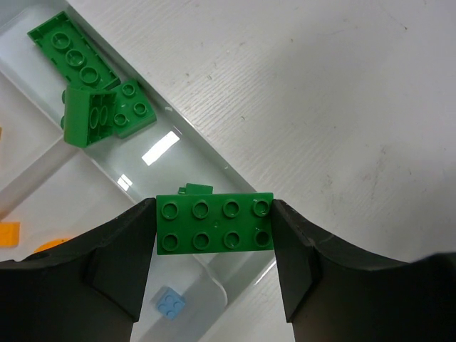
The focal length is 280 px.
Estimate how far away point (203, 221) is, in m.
0.146
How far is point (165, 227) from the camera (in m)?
0.145
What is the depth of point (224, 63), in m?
0.240
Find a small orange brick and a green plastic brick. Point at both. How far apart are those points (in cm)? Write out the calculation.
Small orange brick: pixel (11, 235), depth ≈ 19.4 cm
Green plastic brick: pixel (231, 222), depth ≈ 14.7 cm
Difference across the image ≈ 15.5 cm
Depth difference = 19.4 − 14.7 = 4.7 cm
Total distance = √(difference across the image² + depth difference²) = √(15.5² + 4.7²) = 16.2 cm
